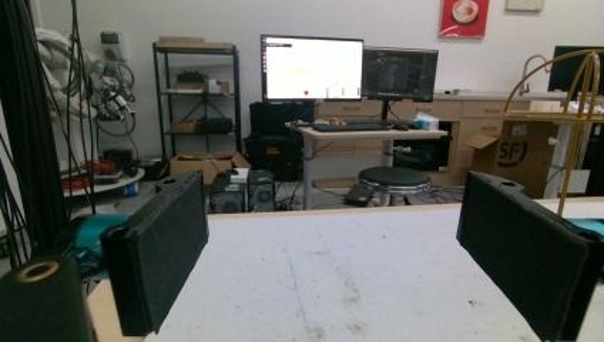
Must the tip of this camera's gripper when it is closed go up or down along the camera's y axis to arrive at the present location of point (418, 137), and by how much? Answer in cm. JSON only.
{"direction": "up", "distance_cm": 18.1}

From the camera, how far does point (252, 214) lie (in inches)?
20.07

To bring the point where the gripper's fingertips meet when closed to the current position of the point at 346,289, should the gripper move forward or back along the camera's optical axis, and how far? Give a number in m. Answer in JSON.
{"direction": "forward", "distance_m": 0.203}

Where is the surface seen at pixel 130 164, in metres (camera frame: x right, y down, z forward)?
(-1.556, -0.051, 2.804)

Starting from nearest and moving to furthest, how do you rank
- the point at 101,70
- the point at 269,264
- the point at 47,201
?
1. the point at 269,264
2. the point at 47,201
3. the point at 101,70

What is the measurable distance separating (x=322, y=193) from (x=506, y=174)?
1.46 metres

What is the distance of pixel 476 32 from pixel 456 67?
0.39 m

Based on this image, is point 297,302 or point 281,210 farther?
point 281,210

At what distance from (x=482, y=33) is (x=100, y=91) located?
364.3cm

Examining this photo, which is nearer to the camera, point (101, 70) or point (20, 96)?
point (20, 96)

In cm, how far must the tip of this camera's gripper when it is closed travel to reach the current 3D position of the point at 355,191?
249.9

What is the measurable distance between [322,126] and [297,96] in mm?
238

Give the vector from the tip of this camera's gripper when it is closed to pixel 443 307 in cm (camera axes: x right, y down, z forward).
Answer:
(12.5, 12.4, 17.9)

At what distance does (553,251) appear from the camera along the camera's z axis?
0.06 m

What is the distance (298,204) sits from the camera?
7.797ft

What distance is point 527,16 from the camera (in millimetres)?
3122

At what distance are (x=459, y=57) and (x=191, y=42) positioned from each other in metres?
2.67

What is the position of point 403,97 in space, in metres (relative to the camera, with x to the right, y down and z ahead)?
(0.664, -0.467, 1.982)

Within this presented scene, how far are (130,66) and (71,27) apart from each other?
23.97 inches

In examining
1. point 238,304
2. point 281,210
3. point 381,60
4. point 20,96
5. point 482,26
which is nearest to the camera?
point 238,304

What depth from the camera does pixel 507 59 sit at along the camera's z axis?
3.22 m

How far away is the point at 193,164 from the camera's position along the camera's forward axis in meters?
2.46

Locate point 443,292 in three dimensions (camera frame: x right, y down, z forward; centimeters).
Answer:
(14.6, 12.5, 31.2)

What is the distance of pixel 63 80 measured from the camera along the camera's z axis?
2276mm

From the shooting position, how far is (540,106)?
247.3 cm

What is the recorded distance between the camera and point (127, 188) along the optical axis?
2529 mm

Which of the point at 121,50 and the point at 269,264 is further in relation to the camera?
the point at 121,50
